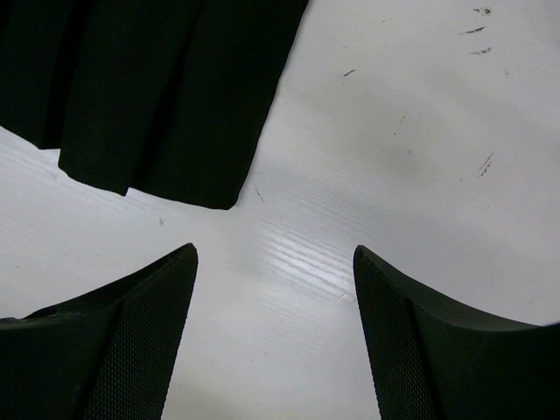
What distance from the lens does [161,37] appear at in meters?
0.182

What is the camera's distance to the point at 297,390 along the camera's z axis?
309 millimetres

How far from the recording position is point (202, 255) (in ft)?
0.838

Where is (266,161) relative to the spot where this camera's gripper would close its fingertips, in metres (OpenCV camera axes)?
(-0.009, -0.050, 0.083)

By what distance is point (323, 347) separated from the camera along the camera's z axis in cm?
29.2

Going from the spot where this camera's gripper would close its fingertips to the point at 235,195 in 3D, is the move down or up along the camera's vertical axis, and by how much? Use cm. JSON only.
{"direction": "up", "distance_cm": 2.7}

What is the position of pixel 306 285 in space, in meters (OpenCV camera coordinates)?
(0.015, 0.061, 0.269)

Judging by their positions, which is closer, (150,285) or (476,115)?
(150,285)

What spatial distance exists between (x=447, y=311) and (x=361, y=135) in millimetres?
169

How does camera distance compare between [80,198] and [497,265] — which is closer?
[80,198]

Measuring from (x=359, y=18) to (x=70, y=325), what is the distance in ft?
0.696

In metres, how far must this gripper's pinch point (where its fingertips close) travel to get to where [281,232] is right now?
0.103

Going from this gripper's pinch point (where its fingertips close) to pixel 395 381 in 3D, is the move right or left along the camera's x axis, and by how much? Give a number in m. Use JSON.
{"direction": "right", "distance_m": 0.034}

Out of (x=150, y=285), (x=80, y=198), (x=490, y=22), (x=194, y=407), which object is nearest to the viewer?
(x=150, y=285)

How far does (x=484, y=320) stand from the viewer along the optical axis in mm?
69

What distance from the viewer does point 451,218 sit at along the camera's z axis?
10.03 inches

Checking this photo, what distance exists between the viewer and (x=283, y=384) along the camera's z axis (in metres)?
0.305

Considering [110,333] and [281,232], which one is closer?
[110,333]

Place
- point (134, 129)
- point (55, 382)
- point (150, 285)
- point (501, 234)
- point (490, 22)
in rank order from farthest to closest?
point (501, 234) > point (490, 22) > point (134, 129) > point (150, 285) > point (55, 382)

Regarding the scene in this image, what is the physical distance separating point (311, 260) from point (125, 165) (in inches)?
5.70

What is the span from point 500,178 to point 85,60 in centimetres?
27.5

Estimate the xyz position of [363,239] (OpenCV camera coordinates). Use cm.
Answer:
(5.7, 2.4, 25.7)

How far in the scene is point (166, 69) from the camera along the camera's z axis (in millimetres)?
186

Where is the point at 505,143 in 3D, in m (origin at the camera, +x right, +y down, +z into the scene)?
(0.151, -0.045, 0.236)

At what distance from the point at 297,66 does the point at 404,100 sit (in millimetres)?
73

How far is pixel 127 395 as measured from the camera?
0.282 ft
